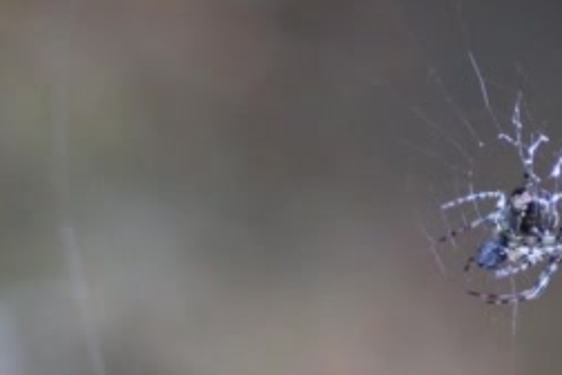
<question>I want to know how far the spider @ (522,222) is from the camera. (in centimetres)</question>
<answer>15 centimetres</answer>
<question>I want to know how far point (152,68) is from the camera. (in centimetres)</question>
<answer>13 centimetres</answer>
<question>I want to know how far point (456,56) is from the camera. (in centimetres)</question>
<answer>13 centimetres</answer>
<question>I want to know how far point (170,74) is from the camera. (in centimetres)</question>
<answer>13 centimetres</answer>
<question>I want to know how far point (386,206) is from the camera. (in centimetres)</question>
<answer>13 centimetres</answer>
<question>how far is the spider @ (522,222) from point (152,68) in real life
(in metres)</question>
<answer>0.04 metres</answer>
